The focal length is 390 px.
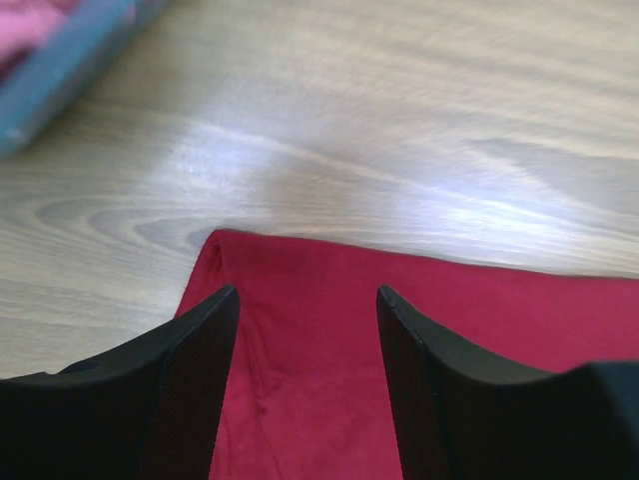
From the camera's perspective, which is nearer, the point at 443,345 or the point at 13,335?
the point at 443,345

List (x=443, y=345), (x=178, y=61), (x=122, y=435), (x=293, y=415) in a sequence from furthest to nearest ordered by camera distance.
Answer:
(x=293, y=415), (x=178, y=61), (x=443, y=345), (x=122, y=435)

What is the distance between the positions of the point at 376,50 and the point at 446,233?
0.104m

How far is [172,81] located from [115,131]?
0.126ft

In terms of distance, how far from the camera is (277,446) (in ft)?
0.742

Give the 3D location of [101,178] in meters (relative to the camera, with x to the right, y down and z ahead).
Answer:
(-0.113, -0.034, 0.199)

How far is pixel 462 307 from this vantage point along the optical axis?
0.221 m

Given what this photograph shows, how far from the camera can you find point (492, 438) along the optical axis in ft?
0.181

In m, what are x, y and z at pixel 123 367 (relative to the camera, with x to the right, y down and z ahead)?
(-0.037, 0.023, 0.073)

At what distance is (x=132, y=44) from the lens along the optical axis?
191 millimetres

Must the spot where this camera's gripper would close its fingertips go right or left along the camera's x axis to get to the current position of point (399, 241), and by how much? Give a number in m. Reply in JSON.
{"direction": "right", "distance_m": 0.049}

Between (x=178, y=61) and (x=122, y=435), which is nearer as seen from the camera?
(x=122, y=435)

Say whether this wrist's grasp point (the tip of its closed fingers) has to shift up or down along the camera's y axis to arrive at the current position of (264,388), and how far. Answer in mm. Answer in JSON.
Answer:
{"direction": "down", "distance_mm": 62}

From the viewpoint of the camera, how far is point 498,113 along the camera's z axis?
21.0 cm

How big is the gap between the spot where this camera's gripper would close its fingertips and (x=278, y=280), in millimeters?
66

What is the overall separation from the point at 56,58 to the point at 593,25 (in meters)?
0.251

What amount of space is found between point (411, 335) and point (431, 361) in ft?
0.054

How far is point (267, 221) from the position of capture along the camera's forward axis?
0.687 feet

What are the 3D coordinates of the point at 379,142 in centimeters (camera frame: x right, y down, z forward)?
(3.1, -5.4, 20.8)

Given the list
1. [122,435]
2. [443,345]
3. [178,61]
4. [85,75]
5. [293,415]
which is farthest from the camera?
[293,415]

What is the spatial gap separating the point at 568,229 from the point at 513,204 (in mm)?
37

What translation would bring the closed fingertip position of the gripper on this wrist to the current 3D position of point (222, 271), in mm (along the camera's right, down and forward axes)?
(-47, -4, 61)

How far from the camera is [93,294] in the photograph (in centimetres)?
20.8

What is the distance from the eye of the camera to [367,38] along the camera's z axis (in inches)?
7.84

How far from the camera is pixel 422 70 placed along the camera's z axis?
0.668ft

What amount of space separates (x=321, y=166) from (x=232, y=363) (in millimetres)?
119

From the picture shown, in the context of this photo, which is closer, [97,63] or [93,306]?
[97,63]
